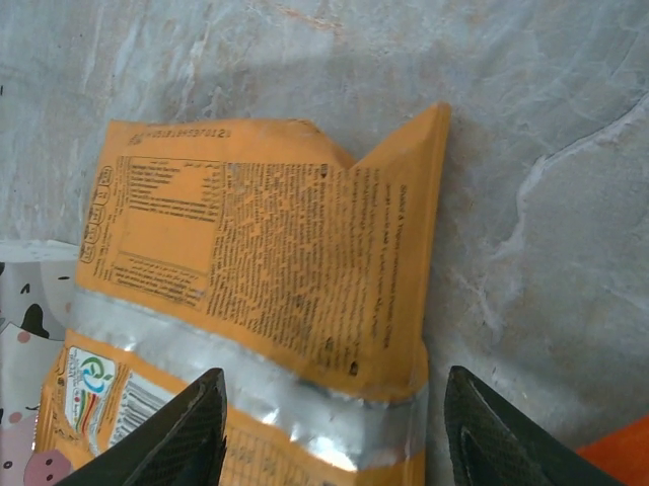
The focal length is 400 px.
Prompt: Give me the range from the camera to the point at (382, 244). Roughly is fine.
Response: 0.09 metres

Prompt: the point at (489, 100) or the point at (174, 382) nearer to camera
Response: the point at (489, 100)

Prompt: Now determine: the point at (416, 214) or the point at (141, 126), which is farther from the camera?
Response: the point at (141, 126)

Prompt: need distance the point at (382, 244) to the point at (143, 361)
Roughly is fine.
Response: 0.10 metres

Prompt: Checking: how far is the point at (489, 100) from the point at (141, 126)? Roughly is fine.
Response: 0.12 metres

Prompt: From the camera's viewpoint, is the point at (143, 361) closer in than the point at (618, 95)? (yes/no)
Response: no

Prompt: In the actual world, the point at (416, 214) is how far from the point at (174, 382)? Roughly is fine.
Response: 0.09 metres

